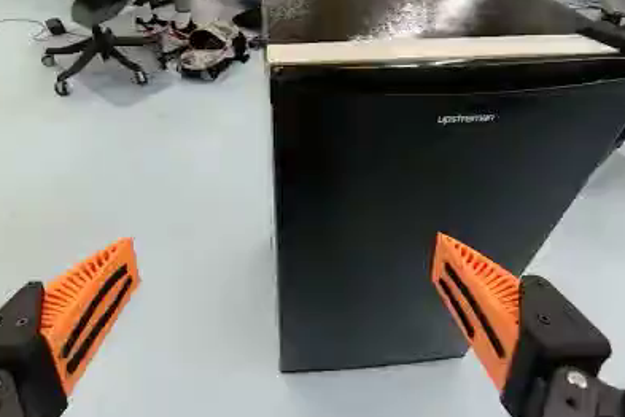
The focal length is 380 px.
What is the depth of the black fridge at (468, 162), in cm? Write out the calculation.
True size ≈ 46.5 cm
Edges: (273, 172), (606, 156)
Size in the image = sqrt((606 - 273)^2 + (172 - 156)^2) = 333 px
Distance from the camera = focal length * true size / size in the image = 380 * 46.5 / 333 = 53.1 cm
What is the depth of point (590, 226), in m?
1.268
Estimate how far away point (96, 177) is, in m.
1.449
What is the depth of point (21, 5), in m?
2.959
